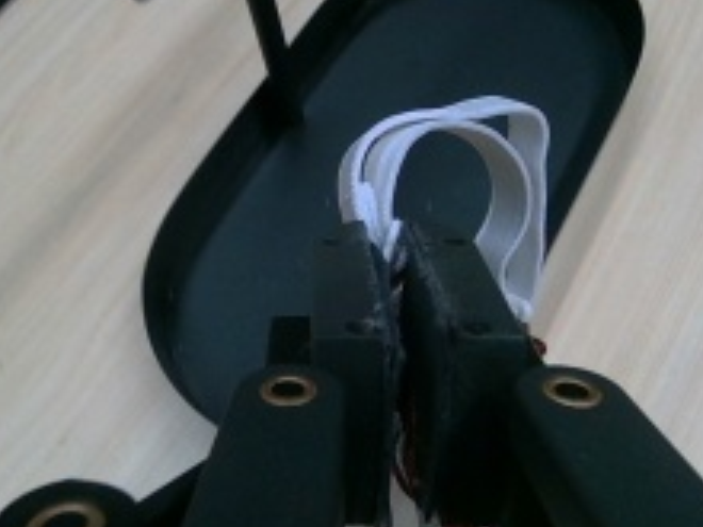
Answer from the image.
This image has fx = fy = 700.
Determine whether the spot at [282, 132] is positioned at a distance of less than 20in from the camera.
yes

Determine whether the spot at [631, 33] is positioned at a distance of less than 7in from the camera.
no

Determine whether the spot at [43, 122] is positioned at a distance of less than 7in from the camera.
no

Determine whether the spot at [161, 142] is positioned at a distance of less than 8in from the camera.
no

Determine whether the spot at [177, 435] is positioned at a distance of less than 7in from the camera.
no

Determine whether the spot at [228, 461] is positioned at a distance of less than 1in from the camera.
no

